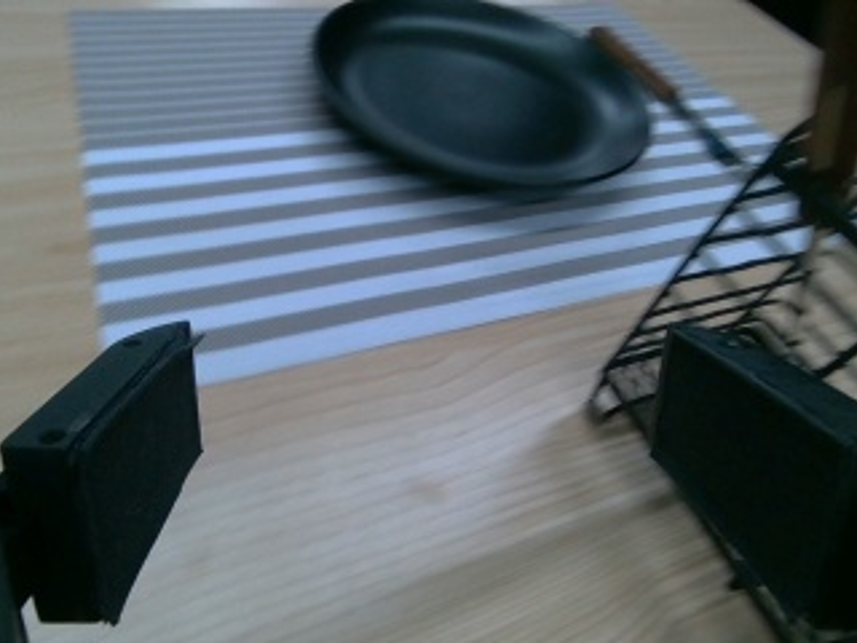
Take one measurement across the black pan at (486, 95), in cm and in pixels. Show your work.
Real size ≈ 20.1 cm
Edge pixels: (318, 37), (643, 145)
Apparent size = √((643 − 318)² + (145 − 37)²) = 342 px
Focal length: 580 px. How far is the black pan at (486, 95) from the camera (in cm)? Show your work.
Depth = focal length × real size / apparent size = 580 × 20.1 / 342 = 34.1 cm
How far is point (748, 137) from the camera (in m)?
0.41
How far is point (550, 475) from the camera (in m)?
0.22
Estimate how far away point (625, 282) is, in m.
0.29
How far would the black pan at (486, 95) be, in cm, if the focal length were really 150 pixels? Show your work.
Depth = focal length × real size / apparent size = 150 × 20.1 / 342 = 8.8 cm
